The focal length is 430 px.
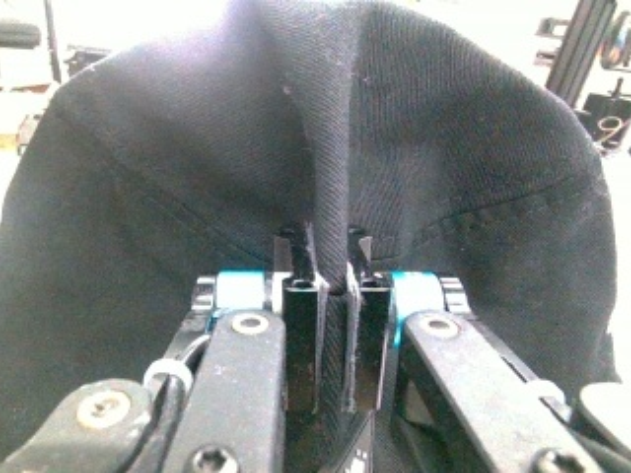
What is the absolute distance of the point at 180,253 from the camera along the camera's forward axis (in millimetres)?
149

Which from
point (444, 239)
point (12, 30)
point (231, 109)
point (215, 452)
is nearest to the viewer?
point (215, 452)

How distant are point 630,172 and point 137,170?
378.4 centimetres

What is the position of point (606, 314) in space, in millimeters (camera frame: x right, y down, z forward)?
(105, 28, 166)

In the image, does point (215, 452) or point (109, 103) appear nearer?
point (215, 452)

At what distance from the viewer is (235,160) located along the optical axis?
0.446ft

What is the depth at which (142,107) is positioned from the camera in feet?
0.454

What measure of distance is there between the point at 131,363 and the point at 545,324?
0.505 ft

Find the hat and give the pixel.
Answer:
[411, 127]

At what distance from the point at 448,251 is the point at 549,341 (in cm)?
5.0

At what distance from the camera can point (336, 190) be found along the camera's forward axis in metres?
0.101

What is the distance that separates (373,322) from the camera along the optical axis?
0.290 feet

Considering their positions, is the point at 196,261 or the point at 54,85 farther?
the point at 54,85

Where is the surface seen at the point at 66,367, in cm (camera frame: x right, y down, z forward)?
(-9.4, 4.9, 15.2)

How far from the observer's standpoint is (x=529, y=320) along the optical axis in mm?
165

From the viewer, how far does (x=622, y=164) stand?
3174mm

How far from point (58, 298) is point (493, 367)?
146mm

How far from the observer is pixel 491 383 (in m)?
0.063
